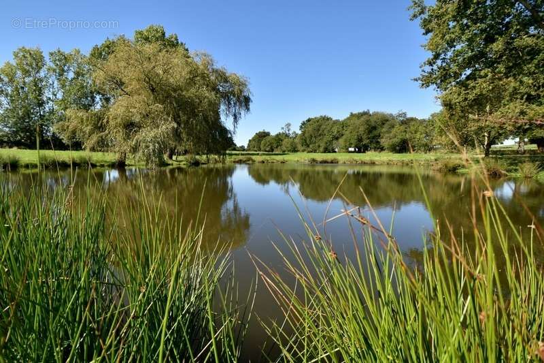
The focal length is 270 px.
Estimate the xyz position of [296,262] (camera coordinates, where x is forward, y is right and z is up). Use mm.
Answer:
(2857, 260, -849)

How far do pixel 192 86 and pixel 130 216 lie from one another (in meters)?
12.0

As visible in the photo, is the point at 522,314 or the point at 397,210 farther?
the point at 397,210

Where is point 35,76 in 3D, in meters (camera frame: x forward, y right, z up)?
(21.09, -18.35, 8.11)

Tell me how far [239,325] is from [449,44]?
1217 centimetres

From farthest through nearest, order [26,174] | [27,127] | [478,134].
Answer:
[27,127] > [478,134] > [26,174]

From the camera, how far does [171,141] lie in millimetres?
9914

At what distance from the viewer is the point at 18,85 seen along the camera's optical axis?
20.8m

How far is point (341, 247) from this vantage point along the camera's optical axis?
3252 millimetres

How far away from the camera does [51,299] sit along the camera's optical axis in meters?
0.72

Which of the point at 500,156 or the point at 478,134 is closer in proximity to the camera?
the point at 478,134

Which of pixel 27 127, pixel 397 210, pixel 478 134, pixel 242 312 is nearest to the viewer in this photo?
pixel 242 312

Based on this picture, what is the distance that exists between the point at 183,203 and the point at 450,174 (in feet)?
48.1

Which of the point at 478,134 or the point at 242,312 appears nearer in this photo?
the point at 242,312

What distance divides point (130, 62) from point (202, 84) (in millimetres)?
3043

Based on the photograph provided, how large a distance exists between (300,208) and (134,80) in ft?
30.8

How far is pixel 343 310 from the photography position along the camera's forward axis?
854mm

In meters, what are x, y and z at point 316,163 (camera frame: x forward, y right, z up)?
(27.89, 4.56, 1.88)

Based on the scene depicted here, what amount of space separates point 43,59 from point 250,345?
28.2 meters

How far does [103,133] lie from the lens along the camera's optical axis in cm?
1101

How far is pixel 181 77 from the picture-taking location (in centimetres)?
1126

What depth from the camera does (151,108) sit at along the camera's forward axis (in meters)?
10.4

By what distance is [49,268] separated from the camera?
85 centimetres
